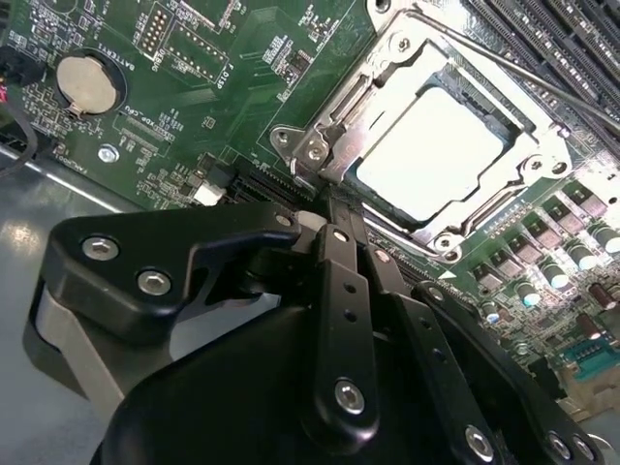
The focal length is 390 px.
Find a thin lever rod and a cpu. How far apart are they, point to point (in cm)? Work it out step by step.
Thin lever rod: at (537, 78), depth ≈ 13.2 cm
Cpu: at (430, 154), depth ≈ 14.2 cm
Difference across the image ≈ 4.2 cm
Depth difference = 14.2 - 13.2 = 1.0 cm
Straight-line distance = √(difference across the image² + depth difference²) = √(4.2² + 1.0²) = 4.3 cm
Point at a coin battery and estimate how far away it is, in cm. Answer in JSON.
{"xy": [85, 81], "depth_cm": 13.2}
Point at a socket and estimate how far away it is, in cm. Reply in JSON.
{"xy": [321, 146], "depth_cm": 14.3}
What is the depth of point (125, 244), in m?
0.08
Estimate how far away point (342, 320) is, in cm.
8.3
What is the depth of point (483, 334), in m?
0.11
